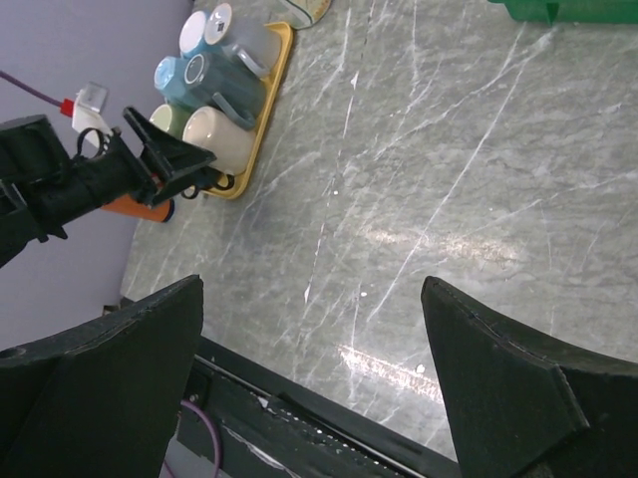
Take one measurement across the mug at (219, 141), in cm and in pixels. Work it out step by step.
Real span ≈ 10.9 cm
Opposite edges: (188, 122), (249, 160)
Apparent span = √((249 - 188)² + (160 - 122)²) = 72 px
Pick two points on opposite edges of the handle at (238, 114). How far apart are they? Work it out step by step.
Real span ≈ 7.4 cm
Opposite edges: (212, 97), (254, 125)
Apparent span = √((254 - 212)² + (125 - 97)²) = 50 px
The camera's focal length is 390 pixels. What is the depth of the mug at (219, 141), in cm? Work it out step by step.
Depth = focal length × real span / apparent span = 390 × 10.9 / 72 = 59.0 cm
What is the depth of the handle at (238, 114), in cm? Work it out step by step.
Depth = focal length × real span / apparent span = 390 × 7.4 / 50 = 57.7 cm
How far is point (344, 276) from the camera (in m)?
0.492
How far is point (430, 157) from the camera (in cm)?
45.2
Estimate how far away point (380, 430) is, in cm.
42.9
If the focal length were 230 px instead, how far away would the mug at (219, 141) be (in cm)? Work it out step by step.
Depth = focal length × real span / apparent span = 230 × 10.9 / 72 = 34.8 cm
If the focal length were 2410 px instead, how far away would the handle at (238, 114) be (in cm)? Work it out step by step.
Depth = focal length × real span / apparent span = 2410 × 7.4 / 50 = 356.7 cm
